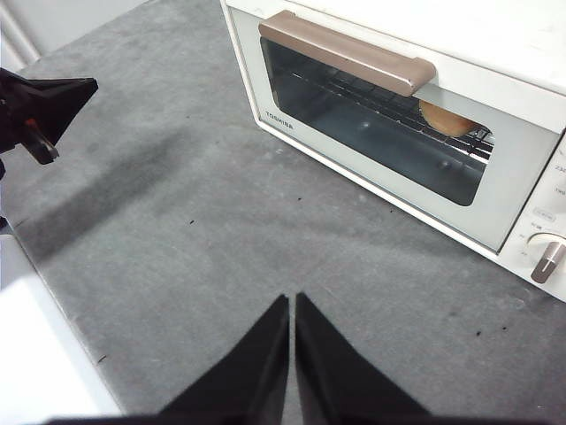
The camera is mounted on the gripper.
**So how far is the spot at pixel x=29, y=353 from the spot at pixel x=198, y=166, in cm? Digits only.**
26

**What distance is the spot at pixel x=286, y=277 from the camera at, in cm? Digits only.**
39

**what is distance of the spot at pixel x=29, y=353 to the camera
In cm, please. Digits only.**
38

